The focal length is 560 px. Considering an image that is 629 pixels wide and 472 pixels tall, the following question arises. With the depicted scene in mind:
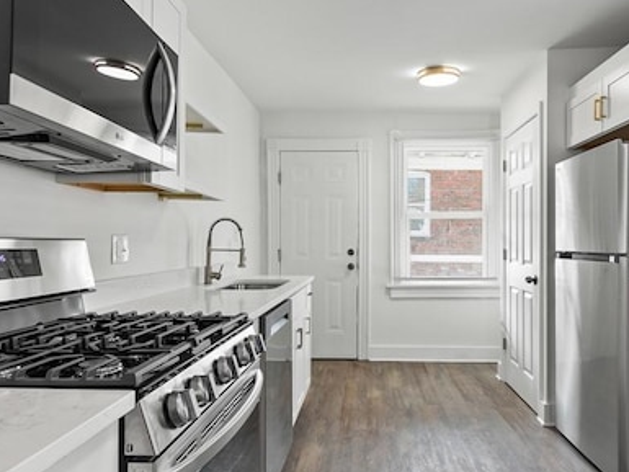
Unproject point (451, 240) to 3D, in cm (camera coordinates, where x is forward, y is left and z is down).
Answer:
(517, -129, 4)

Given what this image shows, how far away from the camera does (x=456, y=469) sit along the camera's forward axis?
266 centimetres

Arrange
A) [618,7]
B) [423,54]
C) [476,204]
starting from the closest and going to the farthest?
1. [618,7]
2. [423,54]
3. [476,204]

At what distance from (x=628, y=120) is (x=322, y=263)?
313cm

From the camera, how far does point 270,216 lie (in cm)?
527

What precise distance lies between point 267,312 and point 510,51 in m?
2.34

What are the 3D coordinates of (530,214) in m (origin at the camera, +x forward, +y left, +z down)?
(3.68, -1.46, -0.14)

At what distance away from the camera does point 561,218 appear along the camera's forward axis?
308cm

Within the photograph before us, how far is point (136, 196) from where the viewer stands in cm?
258

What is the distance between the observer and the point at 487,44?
332 centimetres

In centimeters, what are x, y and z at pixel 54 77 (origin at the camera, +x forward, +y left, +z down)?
(122, 54, -33)

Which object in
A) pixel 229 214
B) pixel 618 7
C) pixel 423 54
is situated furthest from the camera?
pixel 229 214

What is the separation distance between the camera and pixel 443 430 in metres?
3.22

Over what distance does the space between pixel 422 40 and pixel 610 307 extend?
1.83 metres

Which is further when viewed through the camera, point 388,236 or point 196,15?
point 388,236

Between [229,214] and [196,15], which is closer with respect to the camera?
[196,15]

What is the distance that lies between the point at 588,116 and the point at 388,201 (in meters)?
2.35

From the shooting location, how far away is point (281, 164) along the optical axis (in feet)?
17.2

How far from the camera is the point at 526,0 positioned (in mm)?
2681

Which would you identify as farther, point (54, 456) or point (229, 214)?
point (229, 214)

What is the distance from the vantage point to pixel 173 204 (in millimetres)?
3079

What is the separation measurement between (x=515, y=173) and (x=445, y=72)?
93 centimetres

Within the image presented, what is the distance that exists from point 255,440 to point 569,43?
2924mm
